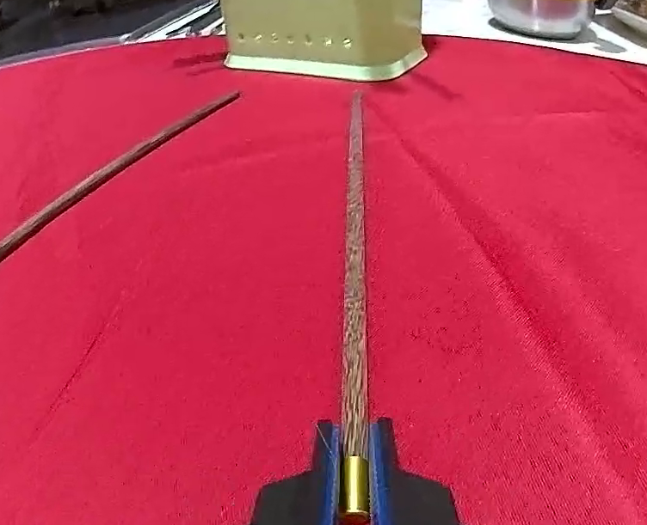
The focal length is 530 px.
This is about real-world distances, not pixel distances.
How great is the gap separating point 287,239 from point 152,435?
93mm

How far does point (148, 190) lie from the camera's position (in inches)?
9.59

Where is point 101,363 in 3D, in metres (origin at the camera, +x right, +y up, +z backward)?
(-0.073, -0.032, -0.161)

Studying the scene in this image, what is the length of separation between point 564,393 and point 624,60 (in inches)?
14.07

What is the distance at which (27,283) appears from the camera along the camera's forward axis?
198mm

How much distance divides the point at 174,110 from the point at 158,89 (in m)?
0.052

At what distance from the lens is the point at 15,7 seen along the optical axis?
81.6 cm

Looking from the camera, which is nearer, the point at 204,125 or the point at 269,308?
the point at 269,308

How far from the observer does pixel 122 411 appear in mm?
145

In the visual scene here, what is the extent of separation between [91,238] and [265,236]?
8.0 centimetres

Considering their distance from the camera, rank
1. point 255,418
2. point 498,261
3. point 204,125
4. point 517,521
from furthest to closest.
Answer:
1. point 204,125
2. point 498,261
3. point 255,418
4. point 517,521

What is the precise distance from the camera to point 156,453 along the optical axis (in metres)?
0.133

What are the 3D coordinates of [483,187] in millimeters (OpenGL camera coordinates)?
(69, 33, -220)

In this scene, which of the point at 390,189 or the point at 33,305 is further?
the point at 390,189

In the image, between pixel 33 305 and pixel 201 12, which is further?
pixel 201 12

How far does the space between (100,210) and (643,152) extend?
0.906 feet

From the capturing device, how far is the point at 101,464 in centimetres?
13.1

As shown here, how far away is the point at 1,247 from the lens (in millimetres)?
218

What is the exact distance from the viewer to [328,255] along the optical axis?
19.2 centimetres

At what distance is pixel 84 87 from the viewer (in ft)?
1.297

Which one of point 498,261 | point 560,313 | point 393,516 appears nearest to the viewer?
point 393,516

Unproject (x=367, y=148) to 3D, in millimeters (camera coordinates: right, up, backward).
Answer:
(21, 56, -255)

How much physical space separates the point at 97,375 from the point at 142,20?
1.730 feet
